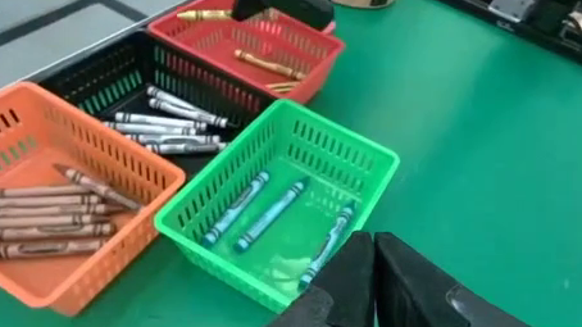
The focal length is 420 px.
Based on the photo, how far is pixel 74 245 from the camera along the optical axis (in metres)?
0.298

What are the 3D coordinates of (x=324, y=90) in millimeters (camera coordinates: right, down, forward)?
(38, -80, 458)

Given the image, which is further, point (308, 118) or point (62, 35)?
point (62, 35)

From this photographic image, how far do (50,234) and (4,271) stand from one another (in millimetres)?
34

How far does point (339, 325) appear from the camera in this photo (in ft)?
0.195

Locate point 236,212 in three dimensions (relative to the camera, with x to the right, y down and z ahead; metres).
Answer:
(-0.041, 0.038, 0.328)

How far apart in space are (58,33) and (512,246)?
1.815m

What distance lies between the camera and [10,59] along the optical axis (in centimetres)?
156.9

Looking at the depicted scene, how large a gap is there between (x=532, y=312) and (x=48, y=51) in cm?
177.3

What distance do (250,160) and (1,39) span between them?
1708 mm

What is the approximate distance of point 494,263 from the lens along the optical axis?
0.336 metres

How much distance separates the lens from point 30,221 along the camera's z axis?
11.85 inches

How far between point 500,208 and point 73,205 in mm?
361

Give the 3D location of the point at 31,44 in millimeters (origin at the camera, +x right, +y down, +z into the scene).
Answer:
(-949, -437, 1640)

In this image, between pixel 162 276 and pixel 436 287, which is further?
pixel 162 276

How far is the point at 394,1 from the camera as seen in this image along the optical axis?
0.616 meters

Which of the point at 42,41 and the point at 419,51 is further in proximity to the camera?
the point at 42,41

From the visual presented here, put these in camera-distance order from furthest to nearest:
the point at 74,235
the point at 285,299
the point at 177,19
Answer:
the point at 177,19 > the point at 74,235 > the point at 285,299

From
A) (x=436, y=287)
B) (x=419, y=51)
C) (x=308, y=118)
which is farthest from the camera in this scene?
(x=419, y=51)

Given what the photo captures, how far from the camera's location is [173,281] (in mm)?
300

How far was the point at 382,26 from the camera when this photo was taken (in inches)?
22.30

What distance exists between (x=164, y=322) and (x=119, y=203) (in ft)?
0.311

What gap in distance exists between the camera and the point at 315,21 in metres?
0.281
